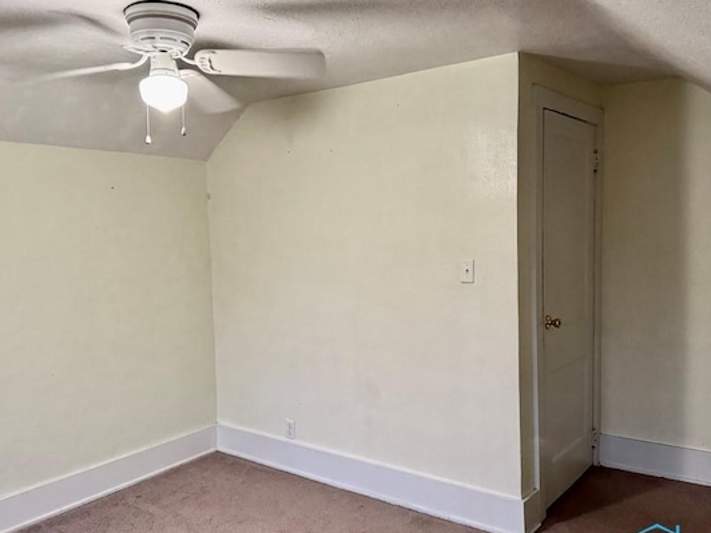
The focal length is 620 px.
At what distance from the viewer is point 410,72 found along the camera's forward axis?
291cm

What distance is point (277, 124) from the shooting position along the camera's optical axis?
3.43 m

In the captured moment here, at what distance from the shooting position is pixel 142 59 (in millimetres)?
2257

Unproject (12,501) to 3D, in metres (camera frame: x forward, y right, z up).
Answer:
(2.87, -1.59, -1.09)

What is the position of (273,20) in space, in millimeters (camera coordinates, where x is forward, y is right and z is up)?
(2131, -282, 842)

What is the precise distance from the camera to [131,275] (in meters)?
3.40

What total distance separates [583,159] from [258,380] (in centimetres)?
218

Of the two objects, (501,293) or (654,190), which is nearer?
(501,293)

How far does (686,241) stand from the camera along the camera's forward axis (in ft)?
10.6

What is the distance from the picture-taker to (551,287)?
299cm

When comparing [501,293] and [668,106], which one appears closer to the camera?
[501,293]

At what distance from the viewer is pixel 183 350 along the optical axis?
3701 mm

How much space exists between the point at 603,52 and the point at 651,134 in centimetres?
84

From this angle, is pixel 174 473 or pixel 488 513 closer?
pixel 488 513

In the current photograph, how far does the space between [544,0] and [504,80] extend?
66cm

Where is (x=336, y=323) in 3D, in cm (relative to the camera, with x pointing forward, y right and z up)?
(330, -10, -30)

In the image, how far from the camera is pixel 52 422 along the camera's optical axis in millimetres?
3052

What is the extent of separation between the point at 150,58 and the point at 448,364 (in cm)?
182

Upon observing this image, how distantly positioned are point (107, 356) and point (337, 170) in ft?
5.14

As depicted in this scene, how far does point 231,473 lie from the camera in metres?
3.51

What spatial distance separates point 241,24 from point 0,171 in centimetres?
145
